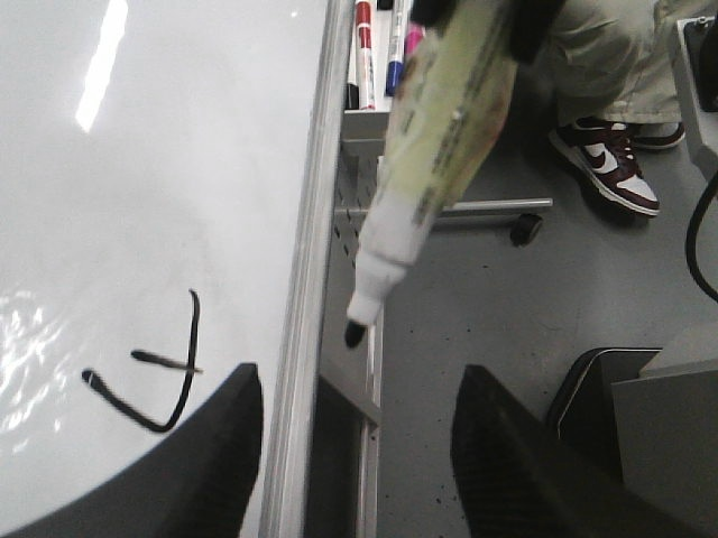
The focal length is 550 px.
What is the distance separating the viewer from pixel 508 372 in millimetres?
1067

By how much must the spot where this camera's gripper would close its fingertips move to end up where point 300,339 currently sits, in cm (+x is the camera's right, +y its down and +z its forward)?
(-2.8, 1.1, 14.9)

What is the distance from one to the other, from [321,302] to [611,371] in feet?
2.583

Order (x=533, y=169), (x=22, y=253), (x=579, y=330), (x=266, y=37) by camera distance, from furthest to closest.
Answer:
(x=533, y=169)
(x=579, y=330)
(x=266, y=37)
(x=22, y=253)

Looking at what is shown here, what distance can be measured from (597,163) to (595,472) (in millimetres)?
1190

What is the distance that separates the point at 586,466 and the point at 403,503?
1.004 meters

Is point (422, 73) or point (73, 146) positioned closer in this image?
point (422, 73)

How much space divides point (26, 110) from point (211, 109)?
8.1cm

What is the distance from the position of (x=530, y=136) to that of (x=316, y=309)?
3.736 ft

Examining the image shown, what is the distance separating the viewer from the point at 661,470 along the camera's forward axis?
685 millimetres

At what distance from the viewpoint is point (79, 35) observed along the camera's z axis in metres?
0.239

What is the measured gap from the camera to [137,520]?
62mm

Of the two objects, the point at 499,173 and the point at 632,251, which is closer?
the point at 632,251

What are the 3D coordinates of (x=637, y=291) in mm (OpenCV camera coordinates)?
(552, 90, 1108)

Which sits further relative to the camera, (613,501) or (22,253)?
(22,253)

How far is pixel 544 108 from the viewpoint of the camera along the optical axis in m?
1.321

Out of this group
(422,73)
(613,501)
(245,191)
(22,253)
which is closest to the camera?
(613,501)

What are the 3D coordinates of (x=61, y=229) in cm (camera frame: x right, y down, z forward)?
(-11.4, -0.7, 21.2)

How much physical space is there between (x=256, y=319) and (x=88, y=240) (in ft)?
0.257

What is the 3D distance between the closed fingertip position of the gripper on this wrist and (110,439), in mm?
130

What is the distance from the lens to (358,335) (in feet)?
0.453

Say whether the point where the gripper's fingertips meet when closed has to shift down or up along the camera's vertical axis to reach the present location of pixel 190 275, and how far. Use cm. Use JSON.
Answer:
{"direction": "up", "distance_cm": 2.1}

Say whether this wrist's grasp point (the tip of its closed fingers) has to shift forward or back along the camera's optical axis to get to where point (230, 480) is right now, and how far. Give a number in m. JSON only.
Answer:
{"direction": "back", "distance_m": 0.027}

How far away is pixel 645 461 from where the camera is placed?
72.6cm

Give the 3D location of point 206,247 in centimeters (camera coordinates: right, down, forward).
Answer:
(-6.9, 0.0, 24.9)

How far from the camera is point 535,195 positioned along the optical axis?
122.7cm

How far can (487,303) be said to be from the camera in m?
1.136
